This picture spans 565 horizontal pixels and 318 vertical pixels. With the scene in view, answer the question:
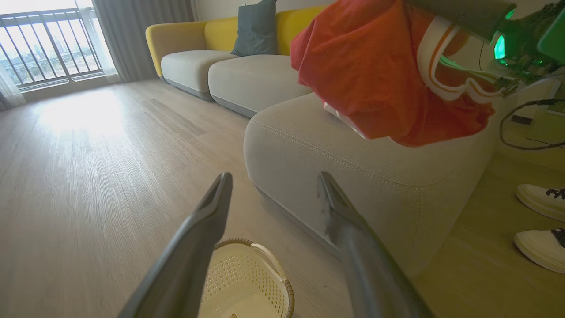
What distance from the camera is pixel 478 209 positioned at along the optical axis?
2.447 feet

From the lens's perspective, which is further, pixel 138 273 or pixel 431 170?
pixel 138 273

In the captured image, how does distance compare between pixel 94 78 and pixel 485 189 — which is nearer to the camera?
pixel 485 189

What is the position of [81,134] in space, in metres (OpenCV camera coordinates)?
(-1.366, -0.121, 1.431)

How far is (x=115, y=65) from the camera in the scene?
2.646 meters

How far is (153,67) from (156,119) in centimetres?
181.5

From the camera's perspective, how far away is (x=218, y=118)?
1551 mm

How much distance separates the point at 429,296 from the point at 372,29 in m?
0.633

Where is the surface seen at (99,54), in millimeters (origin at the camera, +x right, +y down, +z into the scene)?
(-2241, -1202, 2568)

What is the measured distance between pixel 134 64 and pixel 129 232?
9.397ft

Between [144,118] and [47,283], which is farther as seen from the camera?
[144,118]

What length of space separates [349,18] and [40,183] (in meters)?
1.474

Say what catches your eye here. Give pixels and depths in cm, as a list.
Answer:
- held clothing (366,75): 19.9 cm
- seat (352,163): 42.3 cm

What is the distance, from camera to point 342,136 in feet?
1.561

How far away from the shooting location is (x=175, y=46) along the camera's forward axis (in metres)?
2.349

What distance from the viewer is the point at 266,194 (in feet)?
2.367

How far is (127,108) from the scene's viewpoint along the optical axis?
1849 mm

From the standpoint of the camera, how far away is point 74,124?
5.278 feet
